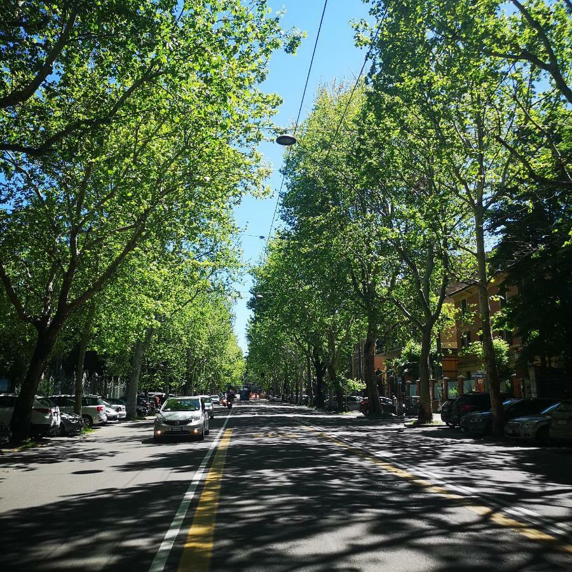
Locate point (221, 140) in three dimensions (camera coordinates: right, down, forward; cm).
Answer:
(-208, -471, 1689)

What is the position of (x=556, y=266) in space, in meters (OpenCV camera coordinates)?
(10.97, -0.79, 21.23)

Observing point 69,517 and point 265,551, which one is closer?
point 265,551

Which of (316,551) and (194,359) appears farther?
(194,359)

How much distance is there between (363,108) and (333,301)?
1313cm

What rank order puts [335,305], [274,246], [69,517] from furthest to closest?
[274,246], [335,305], [69,517]

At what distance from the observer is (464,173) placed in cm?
2123

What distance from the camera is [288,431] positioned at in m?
21.6

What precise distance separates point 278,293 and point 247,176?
2454 cm

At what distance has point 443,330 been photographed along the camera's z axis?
34.4 metres

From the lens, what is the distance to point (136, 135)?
53.3 ft

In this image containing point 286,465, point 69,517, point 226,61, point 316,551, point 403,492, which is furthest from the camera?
point 226,61

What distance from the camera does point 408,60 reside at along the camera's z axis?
51.8 ft

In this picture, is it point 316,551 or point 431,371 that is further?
point 431,371

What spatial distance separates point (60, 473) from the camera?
435 inches

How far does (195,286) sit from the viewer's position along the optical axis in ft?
98.0

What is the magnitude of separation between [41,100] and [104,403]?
19987mm

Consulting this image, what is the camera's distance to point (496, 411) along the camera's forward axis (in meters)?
19.5

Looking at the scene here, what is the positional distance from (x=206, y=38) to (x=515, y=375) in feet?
96.6

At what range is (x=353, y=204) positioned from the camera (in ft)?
96.9

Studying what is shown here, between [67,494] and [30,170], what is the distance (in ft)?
36.2

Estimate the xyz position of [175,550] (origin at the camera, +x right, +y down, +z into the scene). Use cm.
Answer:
(-111, 267, 529)

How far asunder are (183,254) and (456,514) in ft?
65.9
